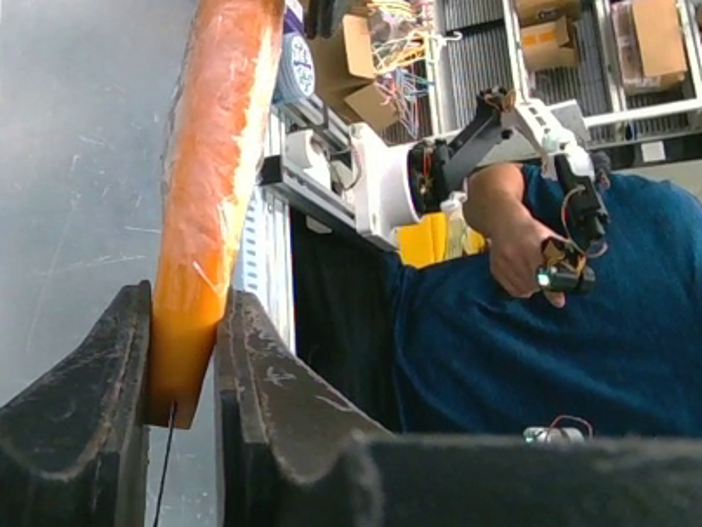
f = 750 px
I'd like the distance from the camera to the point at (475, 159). Approximately 997 mm.
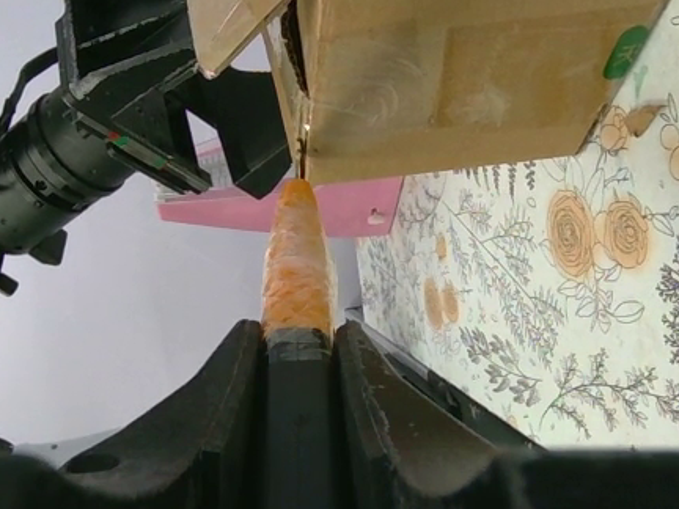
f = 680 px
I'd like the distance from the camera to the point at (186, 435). Approximately 83 mm.
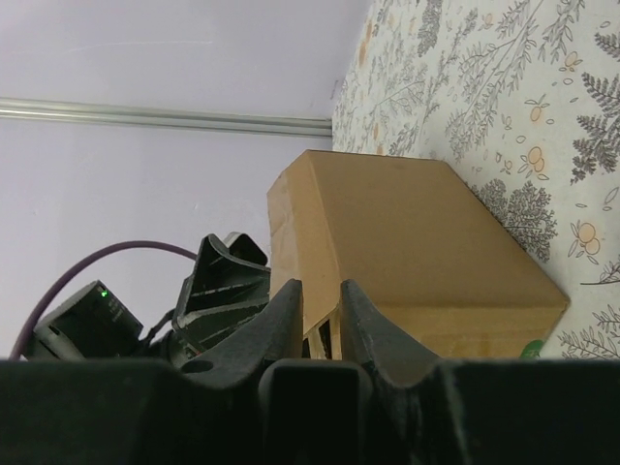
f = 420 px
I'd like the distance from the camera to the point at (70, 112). Approximately 875 mm.
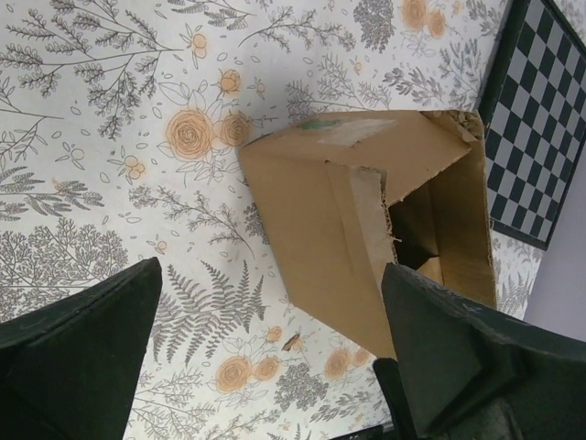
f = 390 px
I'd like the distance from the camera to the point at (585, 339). Approximately 715 mm.
